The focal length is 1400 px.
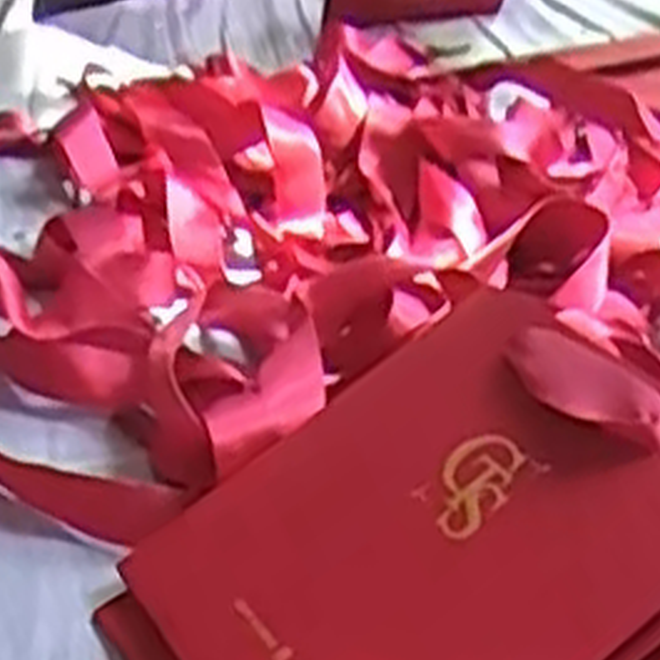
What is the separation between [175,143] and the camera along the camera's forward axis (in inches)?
25.58

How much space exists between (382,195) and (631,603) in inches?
13.66

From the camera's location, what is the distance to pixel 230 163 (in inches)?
26.29

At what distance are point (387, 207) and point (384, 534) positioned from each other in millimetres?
280

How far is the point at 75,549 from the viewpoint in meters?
0.420

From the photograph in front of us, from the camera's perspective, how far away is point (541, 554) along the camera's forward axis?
33.5 centimetres

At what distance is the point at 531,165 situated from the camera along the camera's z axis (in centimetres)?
62.9

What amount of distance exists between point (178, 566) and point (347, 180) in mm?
294

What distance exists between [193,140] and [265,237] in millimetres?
74

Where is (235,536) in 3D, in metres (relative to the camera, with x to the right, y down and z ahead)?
(-0.026, 0.057, 0.386)

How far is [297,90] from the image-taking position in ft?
2.222

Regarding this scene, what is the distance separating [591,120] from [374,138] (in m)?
0.109

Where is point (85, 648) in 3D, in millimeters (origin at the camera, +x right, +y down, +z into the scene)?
(-68, 89, 388)

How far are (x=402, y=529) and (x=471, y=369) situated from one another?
6.0 cm

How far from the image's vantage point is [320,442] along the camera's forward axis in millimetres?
409

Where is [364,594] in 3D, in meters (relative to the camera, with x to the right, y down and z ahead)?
(0.009, 0.067, 0.352)

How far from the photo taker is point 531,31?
3.335 ft

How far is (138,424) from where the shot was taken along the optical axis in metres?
0.478
